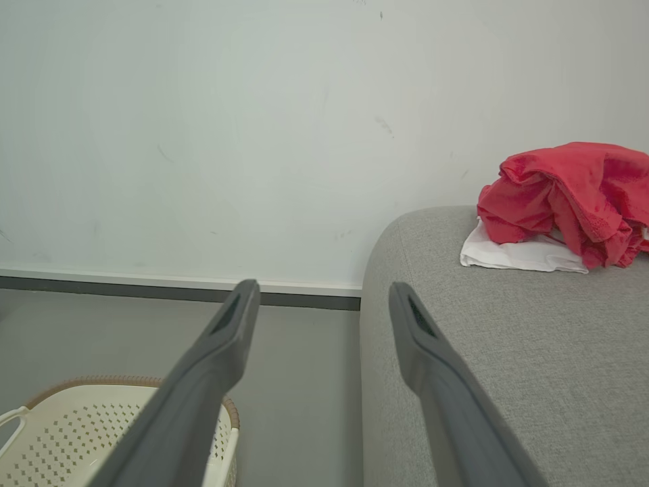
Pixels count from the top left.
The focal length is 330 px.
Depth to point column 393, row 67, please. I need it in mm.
558 mm from the camera.
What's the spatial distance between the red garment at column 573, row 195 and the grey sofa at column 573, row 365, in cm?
I'd say 14.3 cm.
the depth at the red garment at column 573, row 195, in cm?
That's 27.7 cm.
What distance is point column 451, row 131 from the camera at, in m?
Roughly 0.597 m from the viewpoint.
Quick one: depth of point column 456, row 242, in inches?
Maybe 15.6 in.
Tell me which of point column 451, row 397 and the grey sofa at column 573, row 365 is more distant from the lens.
It's the grey sofa at column 573, row 365.
